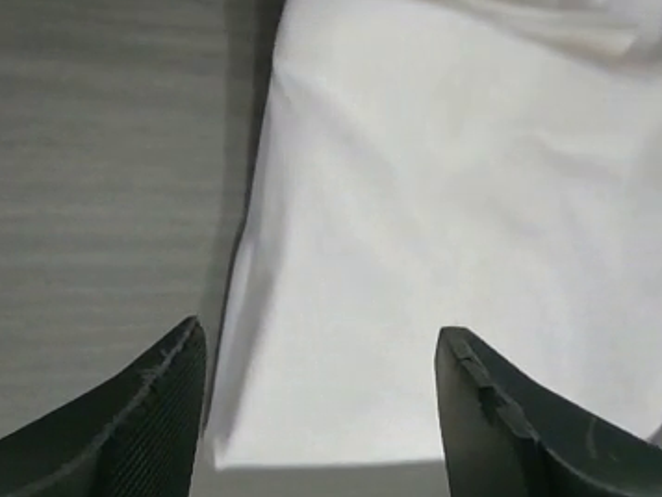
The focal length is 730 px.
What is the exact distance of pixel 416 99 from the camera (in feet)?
0.790

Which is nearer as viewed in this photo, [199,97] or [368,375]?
[199,97]

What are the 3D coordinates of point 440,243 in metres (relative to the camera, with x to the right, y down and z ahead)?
(0.042, -0.002, 0.276)

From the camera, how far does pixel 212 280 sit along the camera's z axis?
0.906 ft

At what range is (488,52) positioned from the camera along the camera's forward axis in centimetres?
24.7

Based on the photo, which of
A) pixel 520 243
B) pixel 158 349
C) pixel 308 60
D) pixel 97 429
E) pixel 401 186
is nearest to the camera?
pixel 97 429

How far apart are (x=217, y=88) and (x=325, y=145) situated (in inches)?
1.60

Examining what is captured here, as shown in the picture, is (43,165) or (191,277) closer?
(43,165)

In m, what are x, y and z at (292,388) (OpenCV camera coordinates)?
(-0.015, 0.055, 0.286)

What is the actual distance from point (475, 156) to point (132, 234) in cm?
12.4

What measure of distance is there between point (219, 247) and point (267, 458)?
0.094 meters

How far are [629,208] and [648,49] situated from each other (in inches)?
2.71

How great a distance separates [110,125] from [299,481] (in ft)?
0.621

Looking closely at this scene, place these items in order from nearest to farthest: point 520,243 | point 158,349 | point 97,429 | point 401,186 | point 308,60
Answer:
point 97,429
point 158,349
point 308,60
point 401,186
point 520,243

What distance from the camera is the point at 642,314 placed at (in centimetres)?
34.4

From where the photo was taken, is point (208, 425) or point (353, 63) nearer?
point (353, 63)

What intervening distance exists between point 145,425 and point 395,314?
0.642 feet

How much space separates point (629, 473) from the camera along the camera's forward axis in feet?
0.227

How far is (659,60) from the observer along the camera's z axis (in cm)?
28.0

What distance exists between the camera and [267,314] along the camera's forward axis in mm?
274

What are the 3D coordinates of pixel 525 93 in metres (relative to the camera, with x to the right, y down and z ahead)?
(0.070, -0.055, 0.258)

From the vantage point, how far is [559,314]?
319 millimetres

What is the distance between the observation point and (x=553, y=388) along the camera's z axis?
0.335m
